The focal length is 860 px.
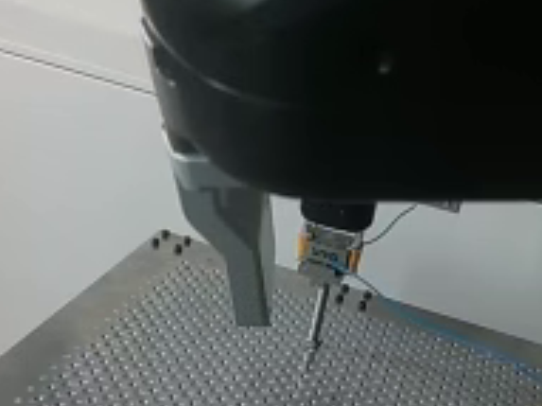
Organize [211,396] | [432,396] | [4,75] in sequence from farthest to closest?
[4,75] > [432,396] > [211,396]

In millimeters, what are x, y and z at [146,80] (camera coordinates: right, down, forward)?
(-224, -219, 1620)

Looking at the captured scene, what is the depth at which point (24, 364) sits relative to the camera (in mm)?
825

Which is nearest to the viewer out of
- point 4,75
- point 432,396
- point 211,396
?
point 211,396

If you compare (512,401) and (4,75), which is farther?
(4,75)

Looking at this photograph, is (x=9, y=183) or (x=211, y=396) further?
(x=9, y=183)

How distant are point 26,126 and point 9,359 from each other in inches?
37.71

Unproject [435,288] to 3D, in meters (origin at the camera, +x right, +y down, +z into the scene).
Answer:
(0.299, 0.154, 1.541)

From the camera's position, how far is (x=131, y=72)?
164.8 cm

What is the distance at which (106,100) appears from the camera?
1.643m

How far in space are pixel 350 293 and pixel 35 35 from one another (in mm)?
975

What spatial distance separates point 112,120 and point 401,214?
1.855ft

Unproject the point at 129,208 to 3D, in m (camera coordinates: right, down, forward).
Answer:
(-0.272, 0.013, 1.701)

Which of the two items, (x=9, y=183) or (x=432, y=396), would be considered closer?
(x=432, y=396)

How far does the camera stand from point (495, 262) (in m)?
1.485

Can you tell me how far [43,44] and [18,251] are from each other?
42.3 centimetres

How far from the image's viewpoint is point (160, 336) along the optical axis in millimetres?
908

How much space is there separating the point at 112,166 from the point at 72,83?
16.3cm

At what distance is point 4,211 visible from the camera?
1801mm

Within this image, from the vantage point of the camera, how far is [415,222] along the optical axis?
1.513 m

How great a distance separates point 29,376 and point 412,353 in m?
0.410

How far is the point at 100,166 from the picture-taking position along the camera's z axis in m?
1.692

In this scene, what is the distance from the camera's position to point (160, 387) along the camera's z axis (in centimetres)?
82.7
